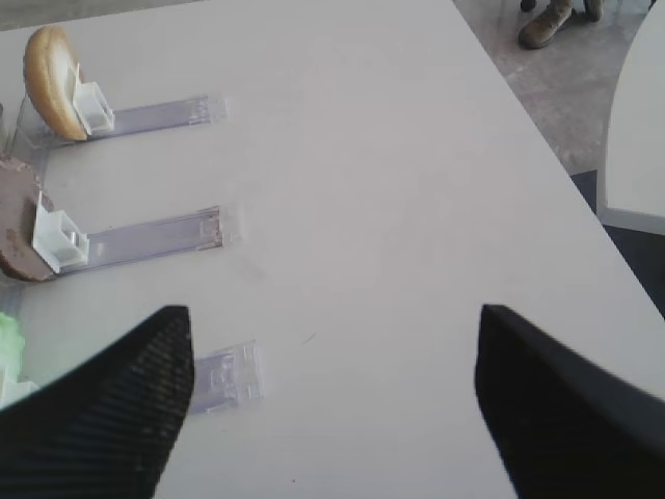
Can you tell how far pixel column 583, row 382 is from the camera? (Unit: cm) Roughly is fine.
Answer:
8 centimeters
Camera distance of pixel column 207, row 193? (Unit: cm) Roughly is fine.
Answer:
43 centimeters
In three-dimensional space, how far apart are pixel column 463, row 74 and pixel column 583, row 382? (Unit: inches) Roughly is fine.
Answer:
19 inches
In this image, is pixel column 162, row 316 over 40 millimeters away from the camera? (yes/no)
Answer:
yes
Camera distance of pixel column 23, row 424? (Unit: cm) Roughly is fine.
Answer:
7 centimeters
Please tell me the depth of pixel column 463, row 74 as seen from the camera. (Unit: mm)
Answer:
509 millimeters
